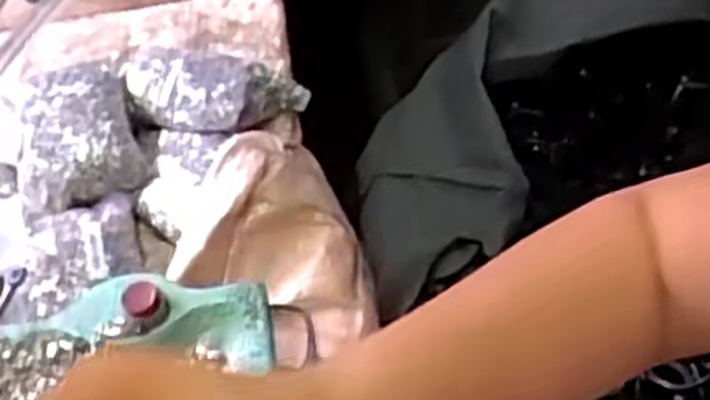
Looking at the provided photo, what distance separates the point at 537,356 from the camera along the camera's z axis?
0.399 meters

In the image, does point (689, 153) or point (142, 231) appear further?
point (689, 153)

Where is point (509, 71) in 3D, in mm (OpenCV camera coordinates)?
(165, -137, 1017)

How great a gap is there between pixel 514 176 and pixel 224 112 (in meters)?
0.384

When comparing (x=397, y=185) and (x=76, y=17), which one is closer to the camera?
(x=76, y=17)

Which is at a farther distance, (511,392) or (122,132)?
(122,132)

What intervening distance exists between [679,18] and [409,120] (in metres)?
0.330

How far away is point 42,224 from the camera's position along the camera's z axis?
23.36 inches

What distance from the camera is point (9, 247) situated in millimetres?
551

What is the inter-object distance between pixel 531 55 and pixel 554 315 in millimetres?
661

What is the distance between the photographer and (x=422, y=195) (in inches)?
36.60

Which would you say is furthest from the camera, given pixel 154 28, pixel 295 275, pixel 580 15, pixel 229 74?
pixel 580 15

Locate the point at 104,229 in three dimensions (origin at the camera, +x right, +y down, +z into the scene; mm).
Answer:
(-152, 18, 580)

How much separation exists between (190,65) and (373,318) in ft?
0.713

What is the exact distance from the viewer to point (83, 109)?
62.6cm

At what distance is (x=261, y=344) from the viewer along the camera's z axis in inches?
18.71

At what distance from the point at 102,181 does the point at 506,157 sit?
451mm

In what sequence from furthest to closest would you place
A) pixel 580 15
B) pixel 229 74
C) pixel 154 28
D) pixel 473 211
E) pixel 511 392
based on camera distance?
pixel 580 15 > pixel 473 211 > pixel 154 28 > pixel 229 74 > pixel 511 392

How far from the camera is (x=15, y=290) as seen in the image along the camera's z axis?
0.551 metres

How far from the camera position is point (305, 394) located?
1.040 feet

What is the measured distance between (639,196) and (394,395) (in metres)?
0.165

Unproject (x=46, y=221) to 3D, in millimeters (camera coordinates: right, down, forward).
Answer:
(-191, 13, 592)

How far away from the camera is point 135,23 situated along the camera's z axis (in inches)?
29.49
